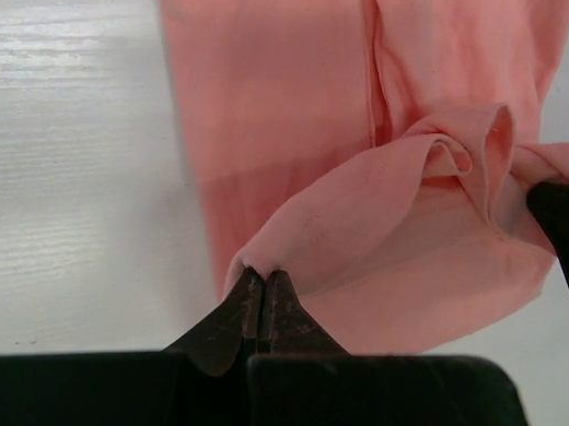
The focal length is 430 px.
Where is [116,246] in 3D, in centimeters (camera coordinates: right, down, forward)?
(-8.3, 1.7, 21.2)

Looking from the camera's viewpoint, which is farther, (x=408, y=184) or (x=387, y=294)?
(x=387, y=294)

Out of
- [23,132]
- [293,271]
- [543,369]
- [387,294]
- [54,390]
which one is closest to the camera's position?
[54,390]

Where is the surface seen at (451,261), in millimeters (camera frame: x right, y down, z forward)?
(81, 24, 206)

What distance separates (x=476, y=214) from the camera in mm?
196

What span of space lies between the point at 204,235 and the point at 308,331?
0.143 m

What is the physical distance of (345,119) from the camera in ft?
0.699

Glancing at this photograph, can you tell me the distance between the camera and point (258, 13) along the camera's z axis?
19.2cm

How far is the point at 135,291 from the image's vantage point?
222mm

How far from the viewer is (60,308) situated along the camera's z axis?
0.702ft

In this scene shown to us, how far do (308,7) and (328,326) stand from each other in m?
0.150

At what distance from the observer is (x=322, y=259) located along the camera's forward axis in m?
0.164

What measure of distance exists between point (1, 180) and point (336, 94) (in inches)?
6.22

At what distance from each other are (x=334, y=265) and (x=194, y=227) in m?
0.085

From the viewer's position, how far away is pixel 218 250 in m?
0.225

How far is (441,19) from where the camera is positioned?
0.212m

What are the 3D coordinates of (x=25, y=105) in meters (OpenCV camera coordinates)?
(-0.110, -0.046, 0.182)

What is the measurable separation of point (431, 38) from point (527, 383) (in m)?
0.283

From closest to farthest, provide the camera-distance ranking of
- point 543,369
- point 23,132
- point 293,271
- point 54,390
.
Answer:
point 54,390 < point 293,271 < point 23,132 < point 543,369

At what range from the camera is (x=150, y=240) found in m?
0.215

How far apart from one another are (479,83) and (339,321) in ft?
0.475

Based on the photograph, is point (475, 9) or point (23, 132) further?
point (475, 9)

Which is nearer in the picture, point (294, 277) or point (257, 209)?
point (294, 277)
